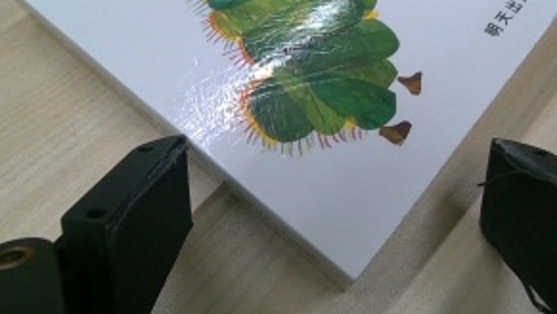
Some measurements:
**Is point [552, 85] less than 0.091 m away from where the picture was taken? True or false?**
False

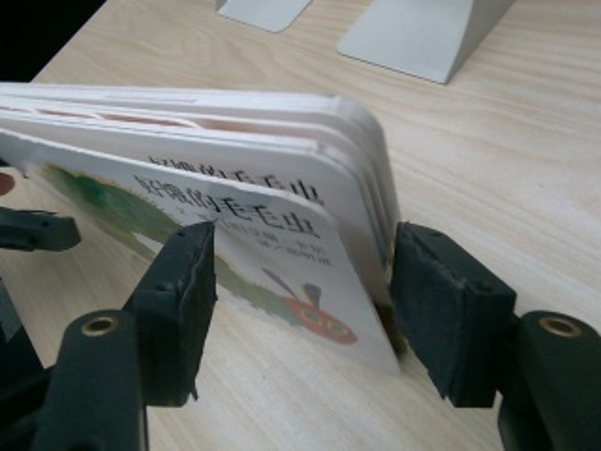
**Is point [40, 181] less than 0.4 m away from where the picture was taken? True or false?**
True

